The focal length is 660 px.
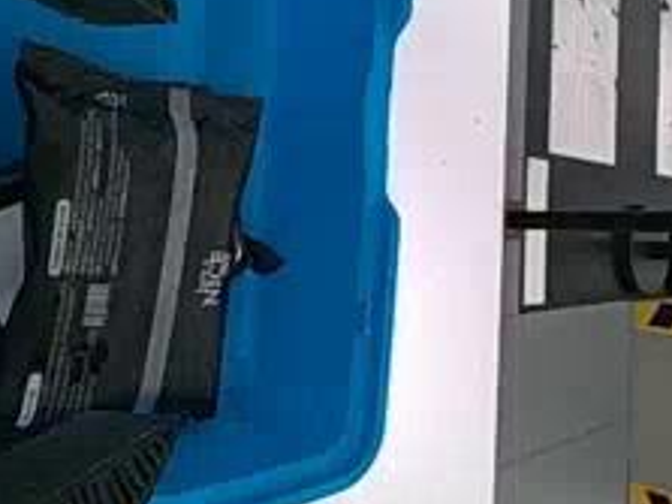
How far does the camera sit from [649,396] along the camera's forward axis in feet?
6.959

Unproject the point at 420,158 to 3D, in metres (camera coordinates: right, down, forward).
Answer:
(0.053, -0.058, 0.400)

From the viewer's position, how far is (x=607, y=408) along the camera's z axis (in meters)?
2.076

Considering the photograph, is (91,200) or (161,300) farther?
(161,300)

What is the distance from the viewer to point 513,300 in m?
1.724

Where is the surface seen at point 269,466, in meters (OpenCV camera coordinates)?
(-0.025, 0.084, 0.269)

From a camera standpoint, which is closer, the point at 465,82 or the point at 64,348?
the point at 64,348

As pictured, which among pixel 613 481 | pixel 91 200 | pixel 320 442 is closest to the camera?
pixel 91 200

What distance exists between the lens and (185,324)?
0.258 metres

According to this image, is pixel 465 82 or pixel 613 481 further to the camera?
pixel 613 481

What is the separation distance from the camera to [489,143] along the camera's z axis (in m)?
0.443

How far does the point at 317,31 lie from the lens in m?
0.305

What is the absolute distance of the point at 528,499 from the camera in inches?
71.06

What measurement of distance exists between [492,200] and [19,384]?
0.319 meters

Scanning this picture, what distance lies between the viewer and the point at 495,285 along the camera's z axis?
45.7 centimetres

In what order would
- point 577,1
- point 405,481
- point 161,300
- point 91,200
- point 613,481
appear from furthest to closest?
point 613,481 > point 577,1 > point 405,481 > point 161,300 > point 91,200

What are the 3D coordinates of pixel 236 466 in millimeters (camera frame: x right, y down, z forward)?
(-38, 84, 268)

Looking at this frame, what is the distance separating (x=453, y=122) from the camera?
0.418 metres

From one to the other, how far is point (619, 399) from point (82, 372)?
7.241 feet

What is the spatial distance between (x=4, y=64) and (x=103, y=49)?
0.038 m

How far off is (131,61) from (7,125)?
57 millimetres

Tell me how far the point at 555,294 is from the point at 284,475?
1732 millimetres

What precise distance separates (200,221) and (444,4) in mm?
245
